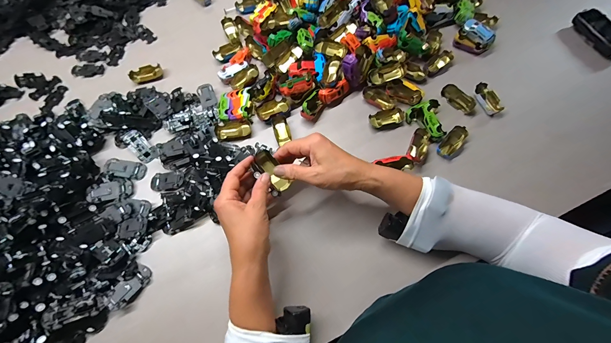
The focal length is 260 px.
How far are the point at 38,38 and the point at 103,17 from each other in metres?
0.156

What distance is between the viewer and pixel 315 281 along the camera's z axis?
39.8 centimetres

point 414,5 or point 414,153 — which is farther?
point 414,5

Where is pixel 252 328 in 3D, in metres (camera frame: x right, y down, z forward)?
(-0.060, 0.177, 0.291)

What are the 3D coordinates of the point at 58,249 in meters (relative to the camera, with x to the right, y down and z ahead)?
(-0.374, 0.117, 0.390)

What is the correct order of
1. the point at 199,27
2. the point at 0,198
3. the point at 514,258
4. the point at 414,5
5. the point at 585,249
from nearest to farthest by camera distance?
the point at 585,249
the point at 514,258
the point at 0,198
the point at 414,5
the point at 199,27

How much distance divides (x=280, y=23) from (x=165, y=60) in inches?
10.19

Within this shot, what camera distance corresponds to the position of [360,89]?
19.98 inches

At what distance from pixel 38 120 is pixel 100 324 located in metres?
0.405

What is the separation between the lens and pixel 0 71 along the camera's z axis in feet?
1.818

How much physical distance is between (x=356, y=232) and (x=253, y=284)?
193 mm

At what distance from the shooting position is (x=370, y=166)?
33.7cm

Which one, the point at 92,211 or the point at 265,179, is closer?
the point at 265,179

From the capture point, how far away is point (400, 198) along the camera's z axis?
0.339m

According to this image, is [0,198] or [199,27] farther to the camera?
[199,27]

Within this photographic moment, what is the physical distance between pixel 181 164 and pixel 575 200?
655 mm

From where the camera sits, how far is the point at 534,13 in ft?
1.993

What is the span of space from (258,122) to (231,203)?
0.692 ft

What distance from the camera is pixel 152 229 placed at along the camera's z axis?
0.419m

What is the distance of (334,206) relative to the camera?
43.6 centimetres

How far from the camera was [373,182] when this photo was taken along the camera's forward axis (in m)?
0.329

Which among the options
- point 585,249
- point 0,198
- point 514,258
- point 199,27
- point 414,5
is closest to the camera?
point 585,249

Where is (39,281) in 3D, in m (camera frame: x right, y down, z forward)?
(-0.366, 0.152, 0.355)
